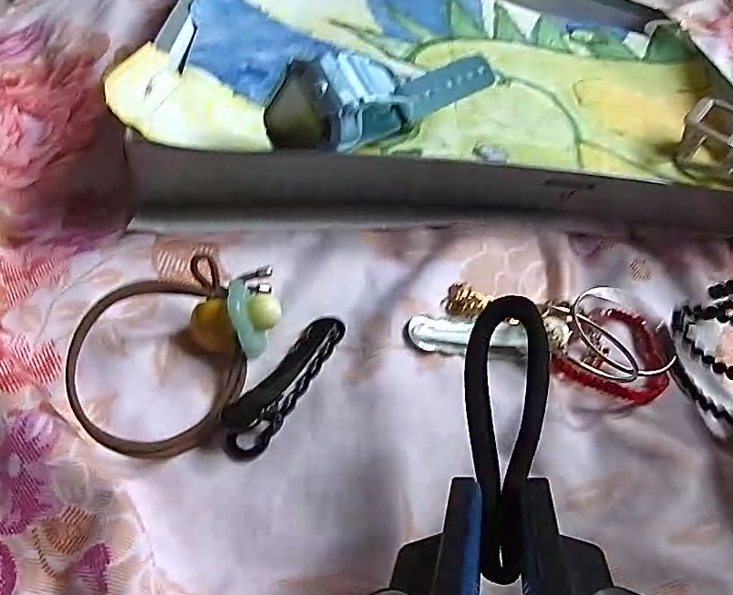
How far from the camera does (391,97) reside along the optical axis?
210mm

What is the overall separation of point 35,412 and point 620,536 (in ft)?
0.527

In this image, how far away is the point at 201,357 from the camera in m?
0.173

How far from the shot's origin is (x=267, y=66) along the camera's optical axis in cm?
28.7

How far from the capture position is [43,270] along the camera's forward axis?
189mm

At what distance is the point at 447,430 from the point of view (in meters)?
0.163

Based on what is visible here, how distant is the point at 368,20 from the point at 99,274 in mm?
245

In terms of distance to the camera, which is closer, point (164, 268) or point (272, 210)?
point (164, 268)

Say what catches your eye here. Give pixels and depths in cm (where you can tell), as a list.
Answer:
- black elastic band [500, 346]
- black hair clip [283, 388]: 16.5 cm
- blue watch [360, 102]: 19.5 cm
- metal watch band [720, 138]
- grey tray [469, 198]: 22.5 cm
- yellow-green charm [213, 326]: 17.1 cm

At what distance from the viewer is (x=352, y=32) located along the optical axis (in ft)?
1.066

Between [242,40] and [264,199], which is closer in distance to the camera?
[264,199]

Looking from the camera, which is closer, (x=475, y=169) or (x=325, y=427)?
(x=325, y=427)

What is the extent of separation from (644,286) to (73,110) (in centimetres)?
31.6

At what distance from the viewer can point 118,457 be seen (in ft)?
0.460

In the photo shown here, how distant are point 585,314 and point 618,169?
0.107 metres

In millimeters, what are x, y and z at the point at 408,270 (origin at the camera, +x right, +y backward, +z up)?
(15, -207, 10)

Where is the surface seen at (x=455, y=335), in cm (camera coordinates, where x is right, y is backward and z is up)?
(2.9, -18.2, -1.3)

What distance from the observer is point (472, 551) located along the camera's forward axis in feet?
0.285
